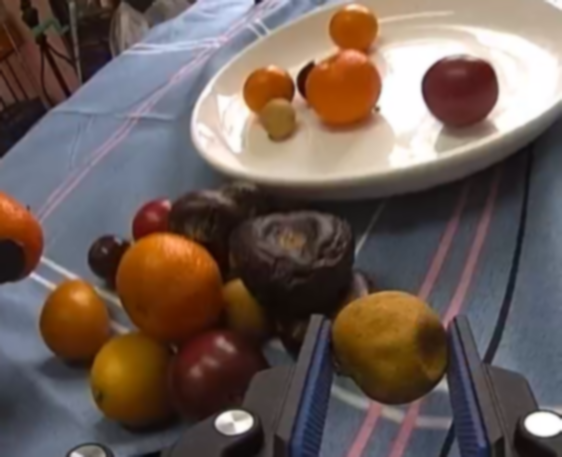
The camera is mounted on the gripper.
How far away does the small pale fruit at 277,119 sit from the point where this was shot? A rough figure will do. 0.30 m
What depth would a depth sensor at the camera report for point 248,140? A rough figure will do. 0.32 m
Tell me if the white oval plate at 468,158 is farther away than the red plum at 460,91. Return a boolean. false
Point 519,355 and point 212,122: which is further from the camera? point 212,122
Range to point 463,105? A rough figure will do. 0.23 m
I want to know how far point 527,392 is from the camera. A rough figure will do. 0.08 m
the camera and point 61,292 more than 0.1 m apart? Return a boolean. true
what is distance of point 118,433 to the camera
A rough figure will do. 0.18 m
